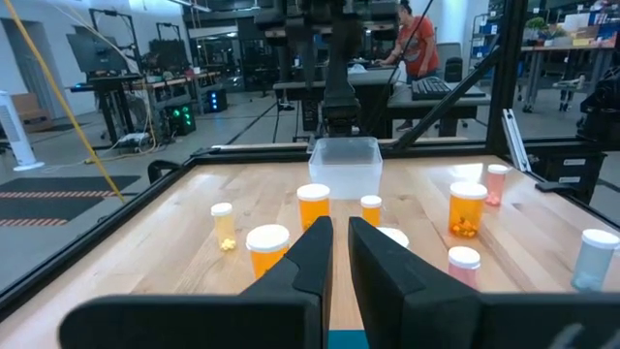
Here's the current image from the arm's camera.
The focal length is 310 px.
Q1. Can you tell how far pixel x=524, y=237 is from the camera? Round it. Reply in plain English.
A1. 0.4 meters, roughly.

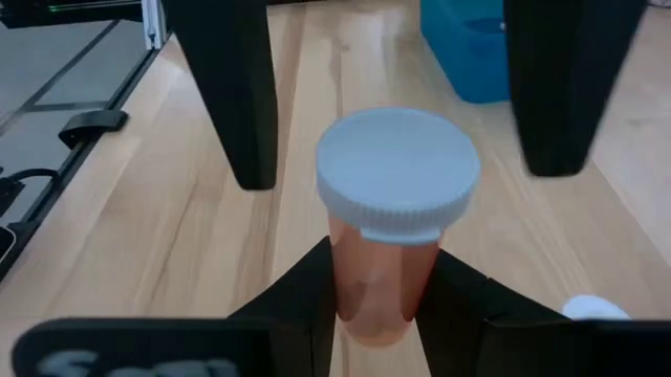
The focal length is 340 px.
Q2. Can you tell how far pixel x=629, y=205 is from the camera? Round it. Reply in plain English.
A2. 0.2 meters, roughly.

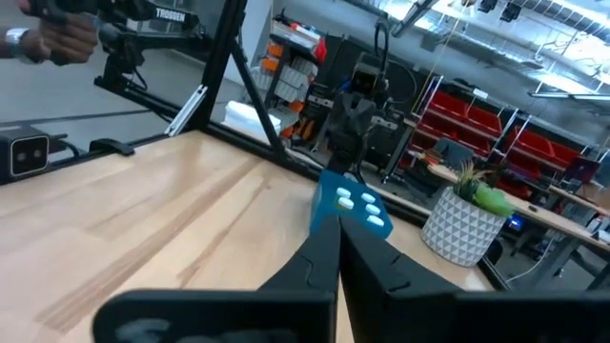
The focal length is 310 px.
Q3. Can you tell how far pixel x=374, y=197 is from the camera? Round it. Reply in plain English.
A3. 0.6 meters, roughly.

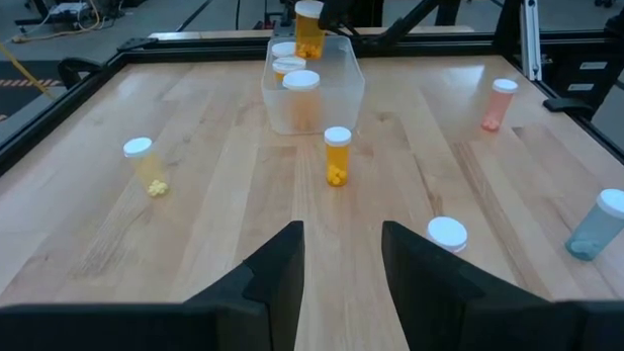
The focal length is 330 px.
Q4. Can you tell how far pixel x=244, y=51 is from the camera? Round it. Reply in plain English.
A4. 0.6 meters, roughly.

